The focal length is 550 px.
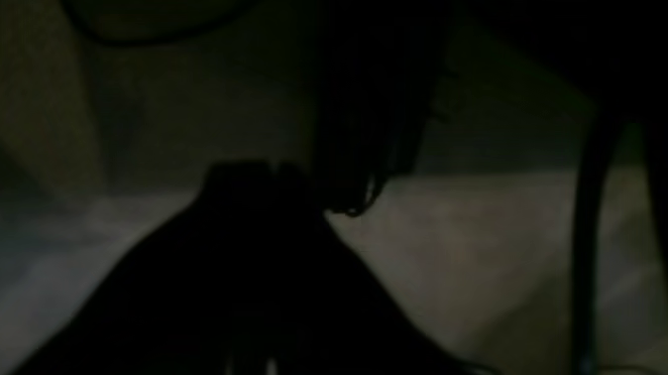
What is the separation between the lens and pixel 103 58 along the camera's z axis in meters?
0.736

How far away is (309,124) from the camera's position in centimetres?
83.7

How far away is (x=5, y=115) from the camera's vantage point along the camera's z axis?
749 millimetres

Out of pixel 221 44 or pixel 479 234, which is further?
pixel 479 234

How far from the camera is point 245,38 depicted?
75.6cm

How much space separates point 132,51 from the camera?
0.739 m

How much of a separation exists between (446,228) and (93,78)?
2.121ft

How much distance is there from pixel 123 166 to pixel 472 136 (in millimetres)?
555

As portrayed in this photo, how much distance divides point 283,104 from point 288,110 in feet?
0.041

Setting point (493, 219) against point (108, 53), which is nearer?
point (108, 53)

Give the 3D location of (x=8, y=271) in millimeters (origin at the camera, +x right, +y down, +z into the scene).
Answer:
(-580, 148, 894)

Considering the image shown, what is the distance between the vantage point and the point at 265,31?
29.77 inches

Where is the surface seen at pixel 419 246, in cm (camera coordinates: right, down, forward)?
(15.1, 11.0, 103.9)

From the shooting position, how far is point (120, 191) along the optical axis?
84.4 centimetres

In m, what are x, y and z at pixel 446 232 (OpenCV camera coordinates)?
(0.197, 0.083, 1.031)

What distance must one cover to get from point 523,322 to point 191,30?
88.1 cm

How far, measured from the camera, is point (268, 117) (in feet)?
2.701

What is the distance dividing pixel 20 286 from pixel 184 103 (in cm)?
48.0

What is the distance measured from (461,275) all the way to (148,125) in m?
0.652

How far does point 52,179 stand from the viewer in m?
0.814

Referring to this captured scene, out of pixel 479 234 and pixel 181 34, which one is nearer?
pixel 181 34
